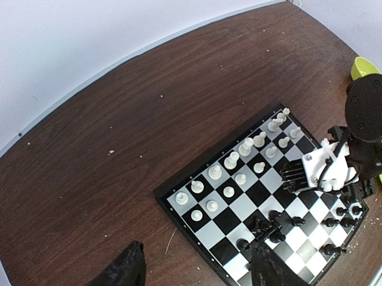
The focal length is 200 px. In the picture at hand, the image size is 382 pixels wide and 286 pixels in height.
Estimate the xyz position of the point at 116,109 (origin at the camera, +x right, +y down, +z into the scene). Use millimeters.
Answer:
(-153, -75, 358)

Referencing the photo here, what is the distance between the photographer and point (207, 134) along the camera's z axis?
1.119ft

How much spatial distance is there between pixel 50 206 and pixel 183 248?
0.813 feet

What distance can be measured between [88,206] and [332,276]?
441 millimetres

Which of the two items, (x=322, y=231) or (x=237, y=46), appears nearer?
(x=322, y=231)

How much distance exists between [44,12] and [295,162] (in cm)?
44.6

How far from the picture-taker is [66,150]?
1.068ft

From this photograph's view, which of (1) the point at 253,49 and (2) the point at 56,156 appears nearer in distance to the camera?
(2) the point at 56,156

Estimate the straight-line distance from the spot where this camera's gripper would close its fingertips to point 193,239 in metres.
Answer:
0.189

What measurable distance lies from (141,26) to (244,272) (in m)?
0.512

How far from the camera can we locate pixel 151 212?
293 millimetres

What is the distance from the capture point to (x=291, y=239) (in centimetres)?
26.4

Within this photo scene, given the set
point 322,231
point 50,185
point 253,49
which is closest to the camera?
point 322,231

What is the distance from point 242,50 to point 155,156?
0.314 metres

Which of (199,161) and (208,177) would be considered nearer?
(208,177)

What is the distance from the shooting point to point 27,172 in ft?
1.003

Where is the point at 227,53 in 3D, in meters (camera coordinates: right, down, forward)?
(0.070, -0.213, 0.415)

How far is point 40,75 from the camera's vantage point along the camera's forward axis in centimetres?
30.6

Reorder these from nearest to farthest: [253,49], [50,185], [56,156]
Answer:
[50,185] < [56,156] < [253,49]

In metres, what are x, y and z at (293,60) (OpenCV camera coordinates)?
(0.235, -0.215, 0.420)

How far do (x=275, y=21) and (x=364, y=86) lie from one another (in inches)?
19.27

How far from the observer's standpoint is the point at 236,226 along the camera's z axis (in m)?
0.272

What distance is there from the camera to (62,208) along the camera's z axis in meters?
0.287

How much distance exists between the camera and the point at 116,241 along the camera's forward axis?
0.898ft

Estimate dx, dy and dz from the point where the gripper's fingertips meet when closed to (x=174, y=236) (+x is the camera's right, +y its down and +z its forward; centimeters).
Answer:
(-3.4, 7.9, 18.8)

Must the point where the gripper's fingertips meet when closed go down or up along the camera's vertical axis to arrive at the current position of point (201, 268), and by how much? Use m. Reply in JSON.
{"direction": "down", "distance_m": 0.126}

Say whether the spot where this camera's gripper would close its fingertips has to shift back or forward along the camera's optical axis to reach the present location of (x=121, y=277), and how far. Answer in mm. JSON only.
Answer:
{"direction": "back", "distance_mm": 30}
